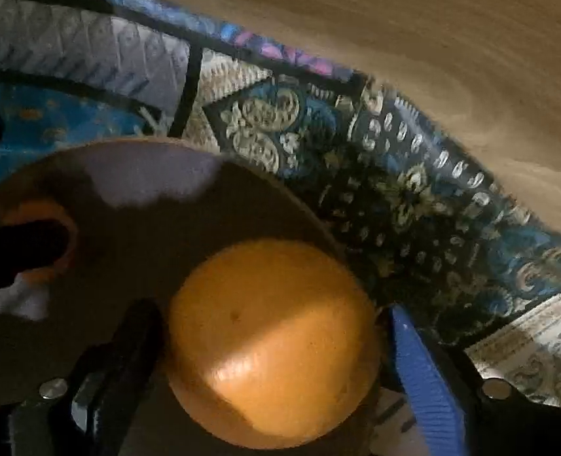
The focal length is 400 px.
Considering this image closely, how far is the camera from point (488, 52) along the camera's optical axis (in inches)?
5.11

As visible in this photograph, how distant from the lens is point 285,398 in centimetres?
8.6

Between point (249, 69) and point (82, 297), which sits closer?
point (82, 297)

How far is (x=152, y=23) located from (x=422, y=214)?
15.9 centimetres

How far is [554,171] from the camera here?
151 mm

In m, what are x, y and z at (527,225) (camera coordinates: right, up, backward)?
(0.097, 0.000, -0.139)

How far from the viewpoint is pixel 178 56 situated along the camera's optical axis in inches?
7.04

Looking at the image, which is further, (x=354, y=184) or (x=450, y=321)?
(x=354, y=184)

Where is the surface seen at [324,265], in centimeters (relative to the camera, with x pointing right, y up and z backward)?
(1.2, -1.0, -10.7)

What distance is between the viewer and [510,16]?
11.3 centimetres

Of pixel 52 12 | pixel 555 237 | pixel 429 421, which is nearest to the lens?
pixel 429 421

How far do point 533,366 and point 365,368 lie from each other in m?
0.112

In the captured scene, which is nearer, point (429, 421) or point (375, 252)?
point (429, 421)

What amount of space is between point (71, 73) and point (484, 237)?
0.732 feet

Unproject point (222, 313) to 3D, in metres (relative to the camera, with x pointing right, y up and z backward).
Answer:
(-0.014, -0.021, -0.096)

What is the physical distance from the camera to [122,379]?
0.258 feet

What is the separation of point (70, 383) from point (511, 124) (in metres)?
0.179

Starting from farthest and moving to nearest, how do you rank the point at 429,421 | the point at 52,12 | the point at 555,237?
the point at 52,12
the point at 555,237
the point at 429,421

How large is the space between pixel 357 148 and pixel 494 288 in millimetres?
94

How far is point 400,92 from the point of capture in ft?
0.539

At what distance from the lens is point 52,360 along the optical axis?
0.135 metres

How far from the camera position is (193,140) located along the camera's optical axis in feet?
0.642
